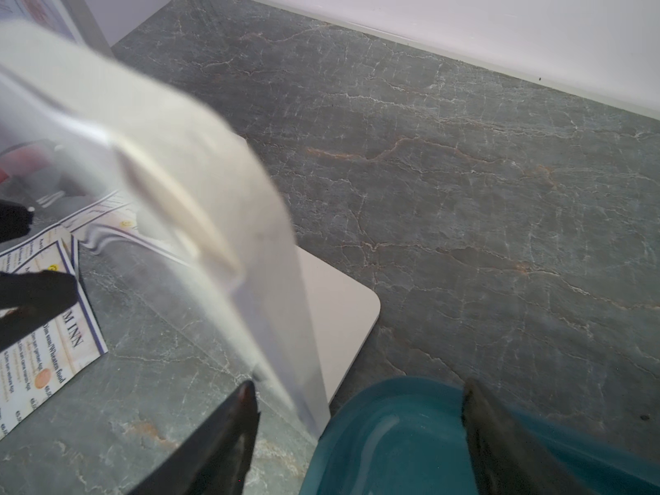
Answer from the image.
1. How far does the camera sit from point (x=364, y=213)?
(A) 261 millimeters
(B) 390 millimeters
(A)
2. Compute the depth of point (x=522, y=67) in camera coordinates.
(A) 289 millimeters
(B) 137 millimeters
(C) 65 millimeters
(A)
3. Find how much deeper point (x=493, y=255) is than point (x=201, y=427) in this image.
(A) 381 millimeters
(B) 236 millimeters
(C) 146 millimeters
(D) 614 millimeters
(C)
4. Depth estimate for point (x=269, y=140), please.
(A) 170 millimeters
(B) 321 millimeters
(B)
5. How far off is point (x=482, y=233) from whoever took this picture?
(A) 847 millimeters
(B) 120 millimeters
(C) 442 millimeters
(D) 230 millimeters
(D)
